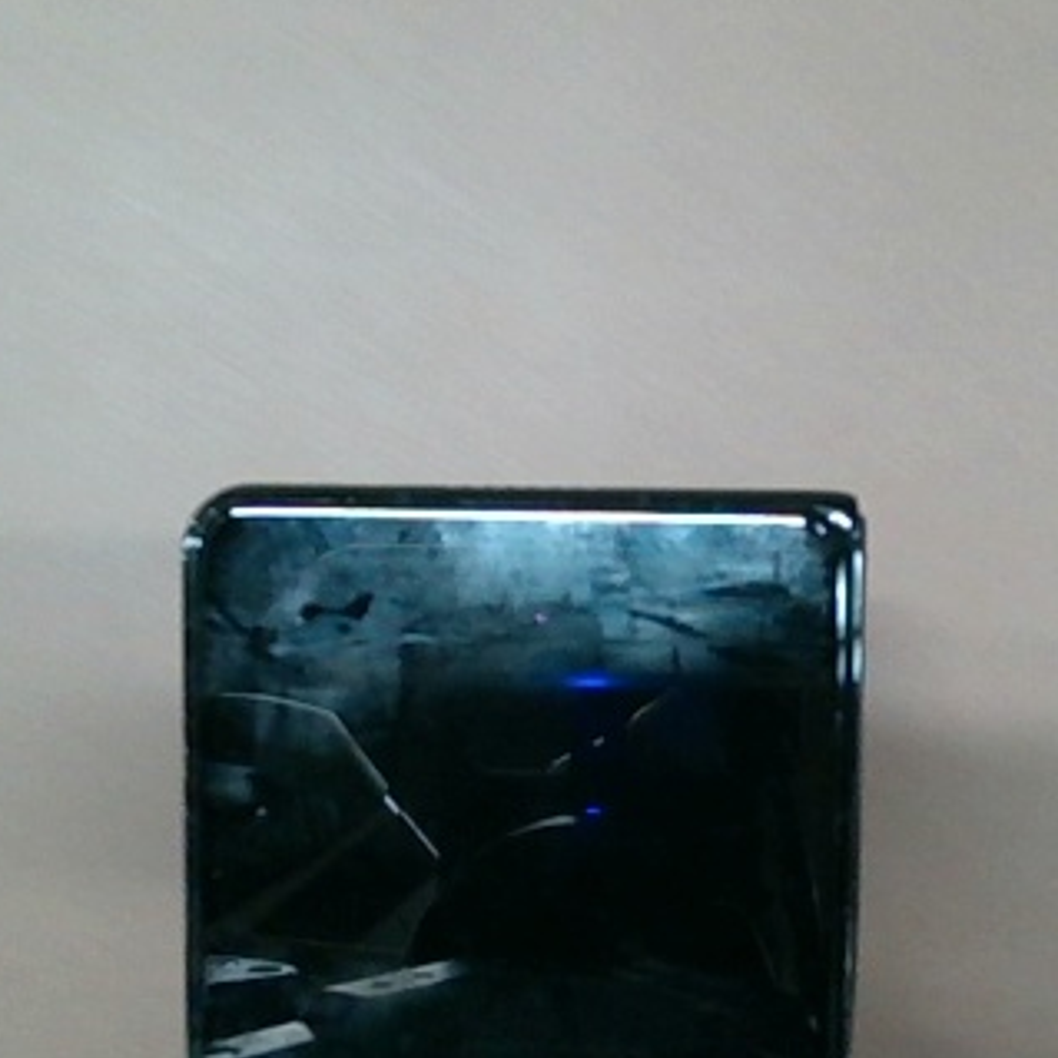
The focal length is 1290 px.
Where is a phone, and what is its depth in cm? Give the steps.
Pixel: (525, 741)
Endpoints: (190, 975), (847, 975)
Span in the image = 847 − 190 = 657 px
Actual span ≈ 6.7 cm
Distance = focal length × actual span ÷ span in the image = 1290 × 6.7 ÷ 657 = 13.2 cm
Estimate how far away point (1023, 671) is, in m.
0.206
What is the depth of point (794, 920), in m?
0.128
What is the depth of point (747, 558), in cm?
12.5
